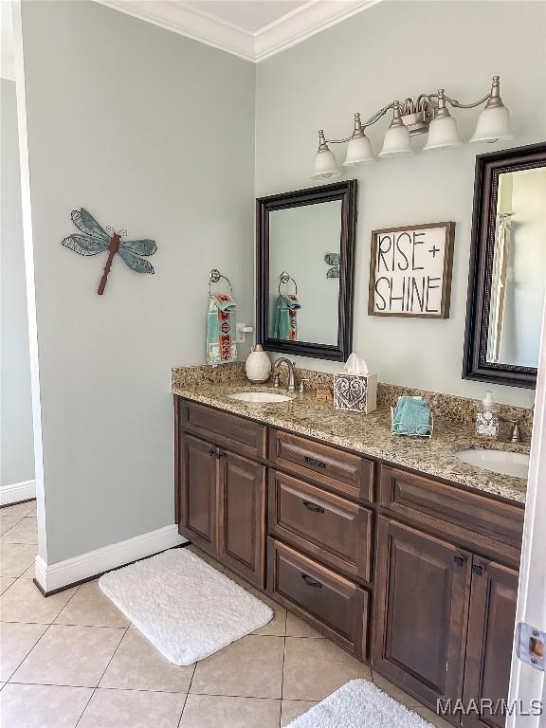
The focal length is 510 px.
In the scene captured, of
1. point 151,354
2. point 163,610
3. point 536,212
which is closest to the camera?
point 536,212

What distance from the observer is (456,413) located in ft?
7.21

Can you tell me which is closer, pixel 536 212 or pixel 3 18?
pixel 536 212

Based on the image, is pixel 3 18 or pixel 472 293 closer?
pixel 472 293

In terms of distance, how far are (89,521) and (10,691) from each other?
2.73 ft

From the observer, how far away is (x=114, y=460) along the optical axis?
268cm

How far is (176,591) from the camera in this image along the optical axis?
251 centimetres

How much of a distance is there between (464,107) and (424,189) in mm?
351

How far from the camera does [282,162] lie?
291 centimetres

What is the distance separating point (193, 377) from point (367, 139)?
5.02 feet

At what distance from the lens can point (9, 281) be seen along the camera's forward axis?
332 centimetres

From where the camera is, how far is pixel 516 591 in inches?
57.7

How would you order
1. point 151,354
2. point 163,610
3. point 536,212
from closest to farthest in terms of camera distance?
point 536,212 → point 163,610 → point 151,354

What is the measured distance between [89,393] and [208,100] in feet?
5.61

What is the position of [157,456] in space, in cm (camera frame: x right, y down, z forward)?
(-64, 51, 286)

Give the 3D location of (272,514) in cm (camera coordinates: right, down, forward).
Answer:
(0, 68, 233)

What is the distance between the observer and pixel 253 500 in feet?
7.92

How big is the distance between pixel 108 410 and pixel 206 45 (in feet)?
6.63

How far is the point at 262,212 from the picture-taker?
3.00 meters

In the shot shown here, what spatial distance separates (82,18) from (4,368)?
6.90ft

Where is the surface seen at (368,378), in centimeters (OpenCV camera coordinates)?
(43, 7, 233)

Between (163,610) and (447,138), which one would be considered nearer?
(447,138)

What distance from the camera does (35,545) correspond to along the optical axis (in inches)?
117
